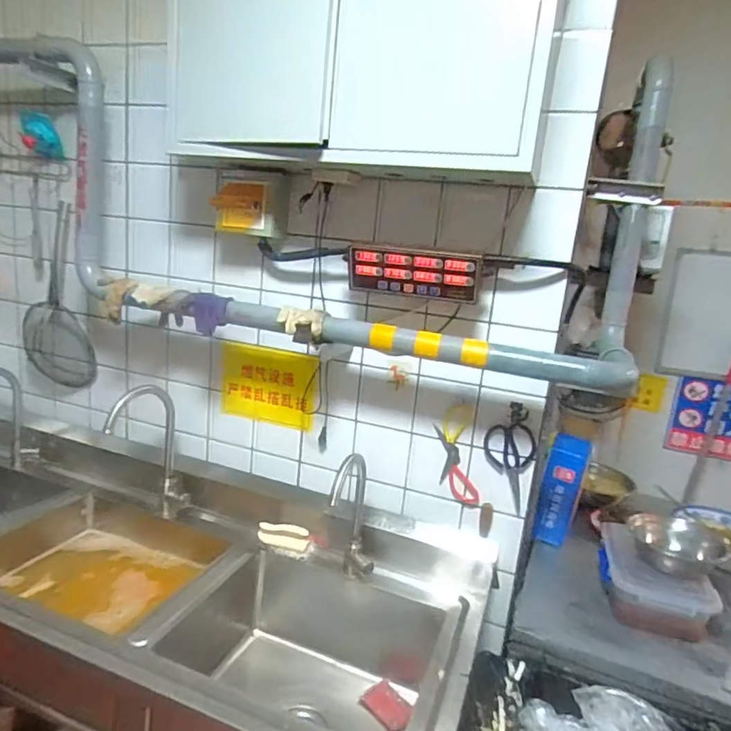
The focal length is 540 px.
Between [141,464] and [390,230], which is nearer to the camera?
[390,230]

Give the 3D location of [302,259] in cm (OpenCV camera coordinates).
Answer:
(-15.2, -25.4, 129.7)

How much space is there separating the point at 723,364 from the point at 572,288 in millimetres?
902

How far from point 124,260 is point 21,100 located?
25.41 inches

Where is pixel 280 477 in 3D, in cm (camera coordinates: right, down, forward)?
(-22.7, 29.9, 144.6)

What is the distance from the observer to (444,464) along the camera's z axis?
1.28 meters

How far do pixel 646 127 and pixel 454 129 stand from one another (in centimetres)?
48.3

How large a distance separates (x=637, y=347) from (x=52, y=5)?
196.0cm

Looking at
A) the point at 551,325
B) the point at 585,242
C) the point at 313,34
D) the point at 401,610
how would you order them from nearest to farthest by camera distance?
the point at 313,34
the point at 551,325
the point at 401,610
the point at 585,242

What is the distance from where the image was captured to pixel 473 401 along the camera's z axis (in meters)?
1.23

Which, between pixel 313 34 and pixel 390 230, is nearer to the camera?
pixel 313 34

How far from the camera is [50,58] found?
130.5 cm

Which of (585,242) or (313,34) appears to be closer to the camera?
(313,34)

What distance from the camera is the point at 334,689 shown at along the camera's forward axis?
1.25 metres

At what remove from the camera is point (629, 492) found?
1642mm

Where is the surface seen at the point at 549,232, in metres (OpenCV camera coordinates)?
(0.378, -0.272, 1.107)

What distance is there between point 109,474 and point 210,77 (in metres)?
1.24

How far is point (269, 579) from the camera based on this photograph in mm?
1388

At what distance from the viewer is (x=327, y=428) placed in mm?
1367

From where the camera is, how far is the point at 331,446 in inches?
53.94

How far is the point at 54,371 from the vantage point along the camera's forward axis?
1.61 m

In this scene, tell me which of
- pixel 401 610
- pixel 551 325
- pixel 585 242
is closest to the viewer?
pixel 551 325

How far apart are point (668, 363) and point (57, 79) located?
2.02 m
